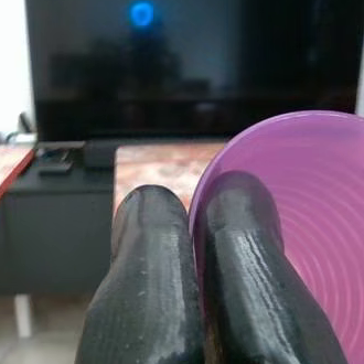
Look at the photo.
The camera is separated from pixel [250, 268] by seven centimetres.
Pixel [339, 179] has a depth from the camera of thirteen centimetres.
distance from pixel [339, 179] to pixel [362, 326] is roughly four centimetres
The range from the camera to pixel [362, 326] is thirteen centimetres.
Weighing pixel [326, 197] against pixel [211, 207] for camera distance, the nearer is pixel [211, 207].
